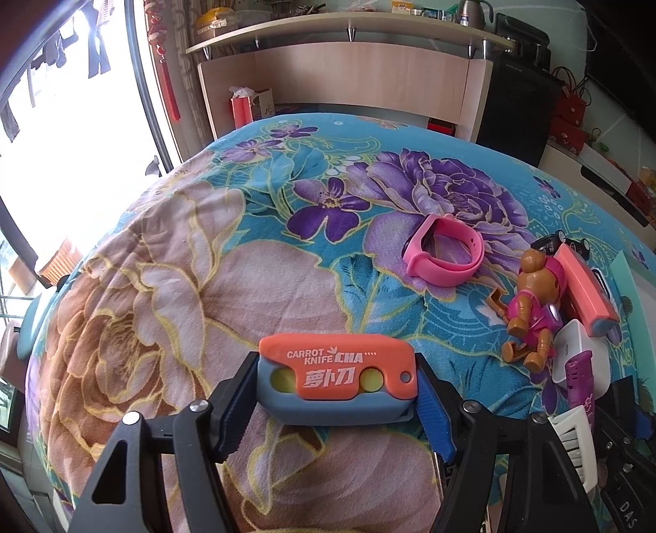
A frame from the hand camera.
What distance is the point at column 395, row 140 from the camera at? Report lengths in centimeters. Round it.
28 cm.
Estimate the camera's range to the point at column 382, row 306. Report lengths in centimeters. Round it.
14 cm.
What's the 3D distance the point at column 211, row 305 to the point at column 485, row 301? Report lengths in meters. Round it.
0.17 m.
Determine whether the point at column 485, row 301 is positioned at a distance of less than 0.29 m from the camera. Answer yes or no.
Yes.
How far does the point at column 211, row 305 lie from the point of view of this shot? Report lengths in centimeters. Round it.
14 cm.
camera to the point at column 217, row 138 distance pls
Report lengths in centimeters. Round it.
105 cm.
